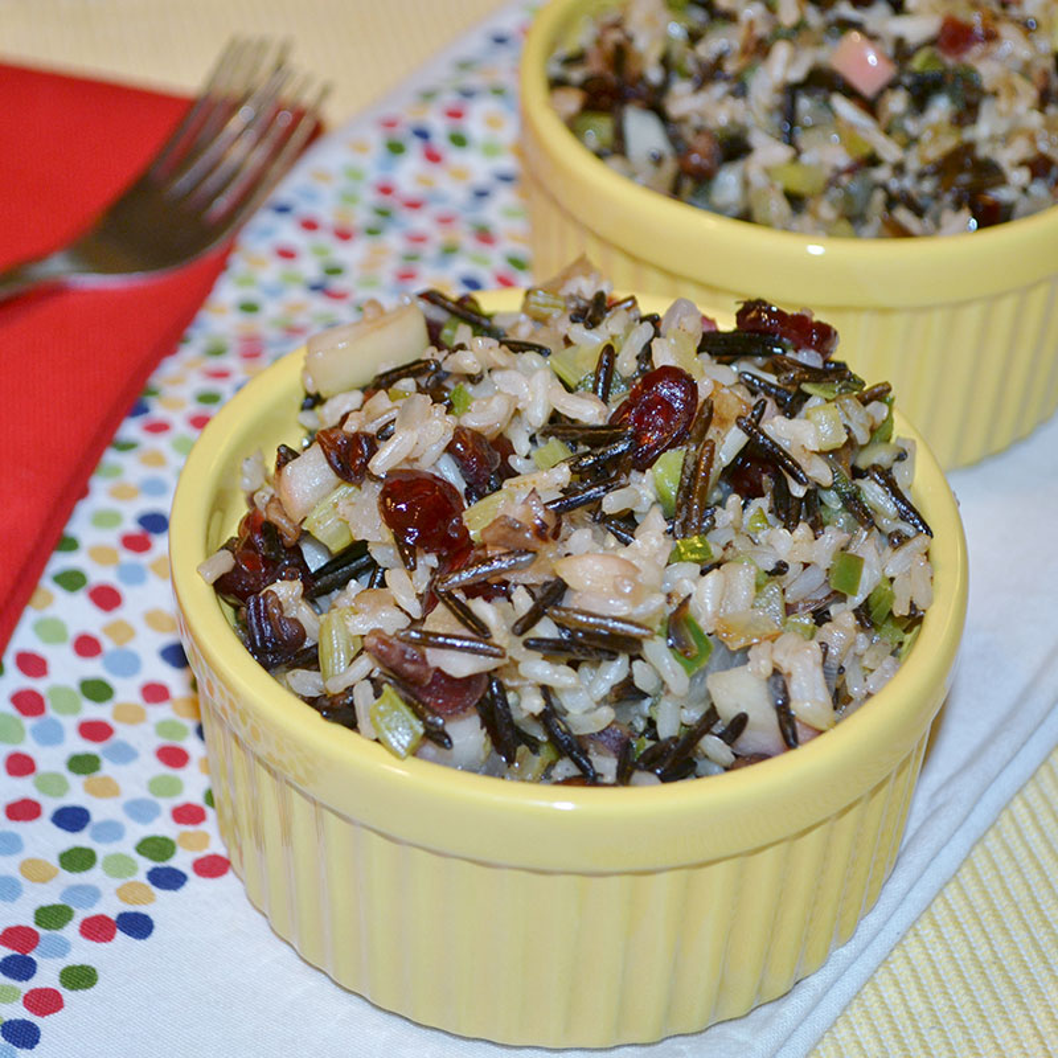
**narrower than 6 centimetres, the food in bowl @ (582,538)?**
no

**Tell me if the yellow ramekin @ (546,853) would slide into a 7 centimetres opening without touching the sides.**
no

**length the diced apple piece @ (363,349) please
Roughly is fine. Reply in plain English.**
I make the diced apple piece @ (363,349) about 2 centimetres.

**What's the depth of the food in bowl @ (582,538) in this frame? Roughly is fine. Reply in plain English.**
Looks like 32 centimetres.

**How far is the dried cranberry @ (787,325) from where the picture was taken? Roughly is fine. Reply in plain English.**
Its depth is about 35 centimetres.

